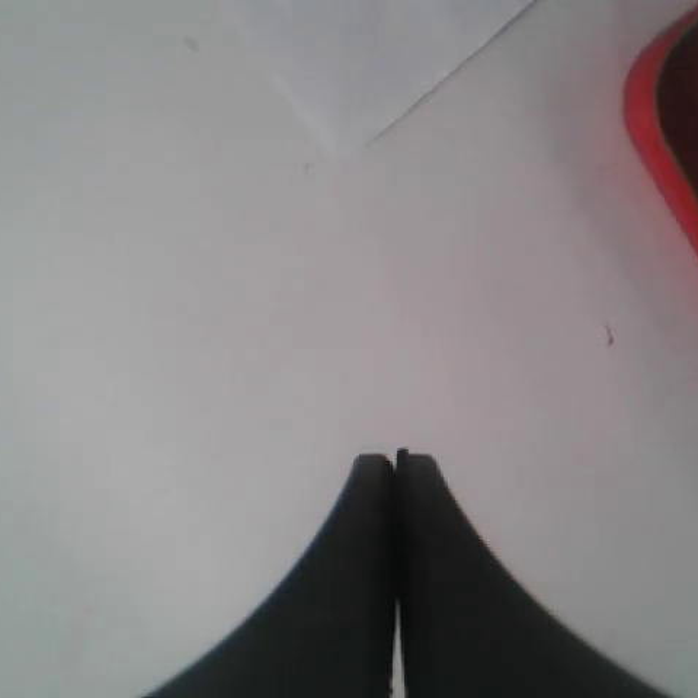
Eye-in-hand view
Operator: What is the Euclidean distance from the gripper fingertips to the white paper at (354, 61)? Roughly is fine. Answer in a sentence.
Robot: The white paper is 16 cm away.
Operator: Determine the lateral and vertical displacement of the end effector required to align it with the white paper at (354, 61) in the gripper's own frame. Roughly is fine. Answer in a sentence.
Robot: It's 1 cm left and 7 cm up.
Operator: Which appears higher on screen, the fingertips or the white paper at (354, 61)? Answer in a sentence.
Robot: In the image, the white paper at (354, 61) appears higher than the fingertips.
